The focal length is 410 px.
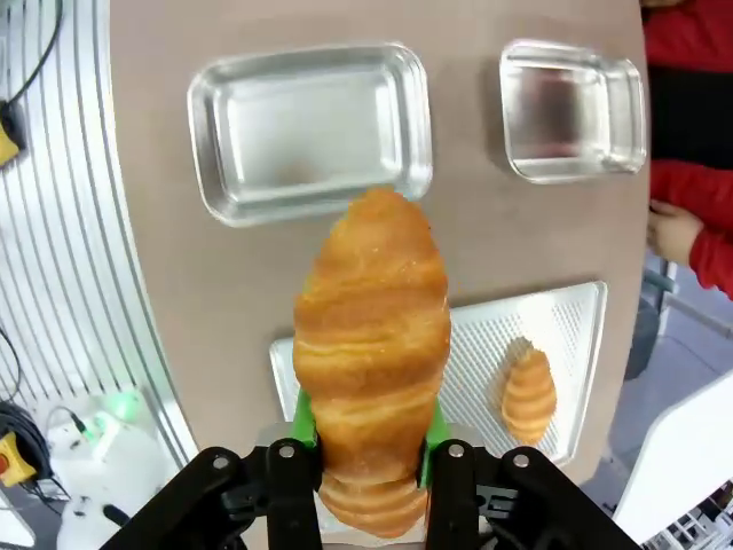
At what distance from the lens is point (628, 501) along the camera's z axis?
708mm

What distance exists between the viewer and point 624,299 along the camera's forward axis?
0.49 m

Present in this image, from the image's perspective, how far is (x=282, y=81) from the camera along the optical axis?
325 mm

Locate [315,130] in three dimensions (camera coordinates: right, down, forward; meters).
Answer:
(-0.046, -0.135, 0.347)

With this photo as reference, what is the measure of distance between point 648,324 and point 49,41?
1644mm

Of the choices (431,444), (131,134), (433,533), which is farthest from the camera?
(131,134)

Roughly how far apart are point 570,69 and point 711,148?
238 mm

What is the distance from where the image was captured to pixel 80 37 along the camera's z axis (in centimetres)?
36.6

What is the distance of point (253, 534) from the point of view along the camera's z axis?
0.50m

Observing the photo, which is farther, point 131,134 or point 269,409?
point 269,409

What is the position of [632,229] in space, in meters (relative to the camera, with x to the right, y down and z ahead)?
(0.342, -0.069, 0.458)

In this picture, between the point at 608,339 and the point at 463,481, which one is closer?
the point at 463,481

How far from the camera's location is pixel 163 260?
360mm

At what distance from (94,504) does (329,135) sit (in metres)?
0.51

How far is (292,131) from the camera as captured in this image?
0.34 meters

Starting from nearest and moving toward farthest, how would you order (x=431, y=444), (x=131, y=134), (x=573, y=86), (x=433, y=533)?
1. (x=433, y=533)
2. (x=431, y=444)
3. (x=131, y=134)
4. (x=573, y=86)

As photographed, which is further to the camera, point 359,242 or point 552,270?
point 552,270

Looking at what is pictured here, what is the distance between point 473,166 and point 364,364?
1.087 ft

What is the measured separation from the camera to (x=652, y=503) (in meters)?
0.76

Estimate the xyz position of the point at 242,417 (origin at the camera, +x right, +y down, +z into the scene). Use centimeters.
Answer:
(-14.0, 14.9, 43.2)

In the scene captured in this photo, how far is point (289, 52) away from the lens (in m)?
0.27

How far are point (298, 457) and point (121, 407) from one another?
1.884 ft

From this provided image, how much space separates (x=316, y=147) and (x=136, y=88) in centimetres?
17.7
